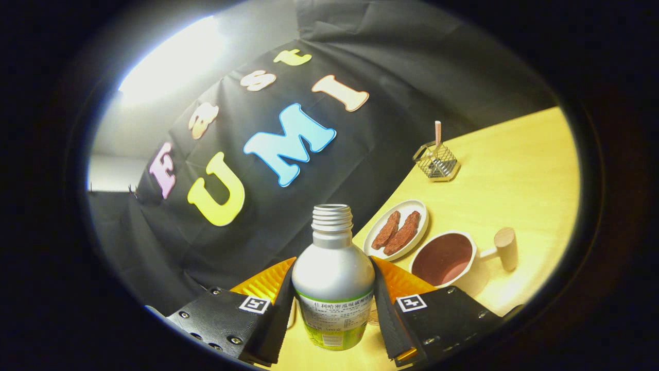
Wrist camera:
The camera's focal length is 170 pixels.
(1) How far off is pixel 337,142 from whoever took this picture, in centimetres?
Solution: 65.9 centimetres
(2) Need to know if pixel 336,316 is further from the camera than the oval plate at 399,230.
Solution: no
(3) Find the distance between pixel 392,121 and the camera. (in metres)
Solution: 0.685 metres
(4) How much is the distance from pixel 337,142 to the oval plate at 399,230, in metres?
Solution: 0.464 metres
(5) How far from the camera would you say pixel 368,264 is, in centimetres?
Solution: 10.9 centimetres
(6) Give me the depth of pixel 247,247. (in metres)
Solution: 0.611 metres
